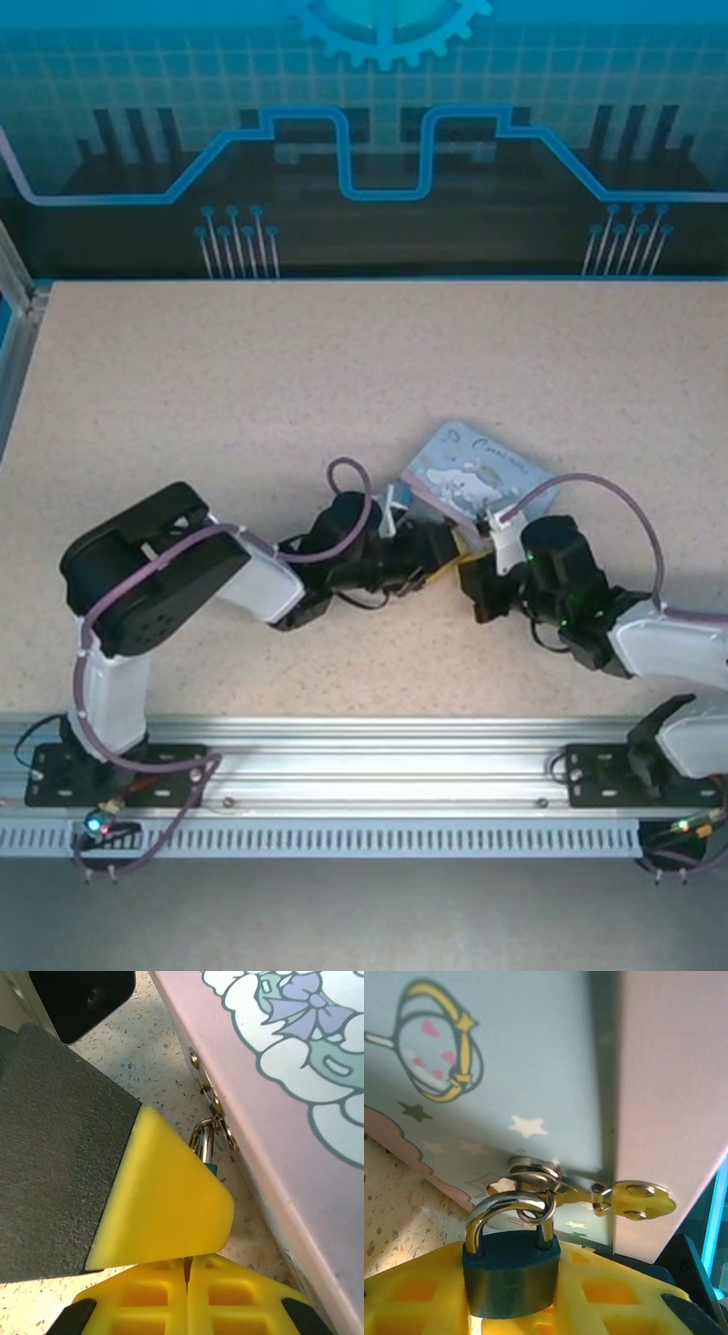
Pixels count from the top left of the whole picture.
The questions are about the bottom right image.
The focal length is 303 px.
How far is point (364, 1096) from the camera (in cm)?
6.1
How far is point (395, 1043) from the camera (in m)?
0.04
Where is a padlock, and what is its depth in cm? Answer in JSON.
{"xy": [509, 1277], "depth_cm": 7.1}
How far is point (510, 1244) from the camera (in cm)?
7.8
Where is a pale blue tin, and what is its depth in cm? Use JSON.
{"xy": [515, 1064], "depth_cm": 4.2}
